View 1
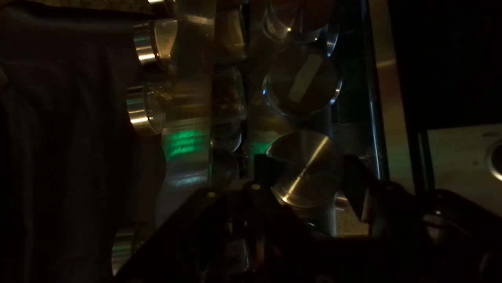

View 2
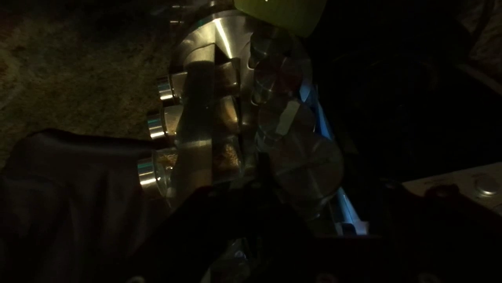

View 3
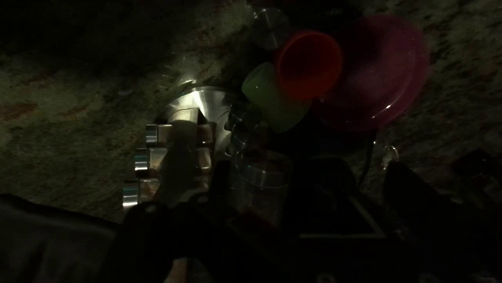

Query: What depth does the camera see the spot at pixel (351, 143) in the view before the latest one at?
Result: About 0.314 m.
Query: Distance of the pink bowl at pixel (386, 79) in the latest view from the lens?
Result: Estimated at 0.458 m.
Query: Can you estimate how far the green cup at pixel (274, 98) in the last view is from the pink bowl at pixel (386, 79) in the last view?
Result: 0.206 m
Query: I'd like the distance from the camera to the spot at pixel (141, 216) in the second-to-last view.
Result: I'd estimate 0.495 m.
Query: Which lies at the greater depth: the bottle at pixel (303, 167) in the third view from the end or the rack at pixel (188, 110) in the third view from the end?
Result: Farther: the rack
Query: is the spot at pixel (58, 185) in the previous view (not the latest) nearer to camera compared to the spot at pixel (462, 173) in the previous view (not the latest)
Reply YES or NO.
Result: NO
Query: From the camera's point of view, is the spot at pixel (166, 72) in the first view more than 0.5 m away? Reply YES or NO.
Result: NO
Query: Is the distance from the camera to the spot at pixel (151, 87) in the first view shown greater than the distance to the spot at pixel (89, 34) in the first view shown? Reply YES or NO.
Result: NO
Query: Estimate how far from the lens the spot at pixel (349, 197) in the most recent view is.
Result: Roughly 0.539 m.
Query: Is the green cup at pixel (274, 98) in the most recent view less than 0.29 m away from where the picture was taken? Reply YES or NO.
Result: NO
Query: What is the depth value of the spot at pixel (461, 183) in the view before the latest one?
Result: That's 0.225 m.
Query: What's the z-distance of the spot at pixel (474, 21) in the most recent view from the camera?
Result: It's 0.443 m away.
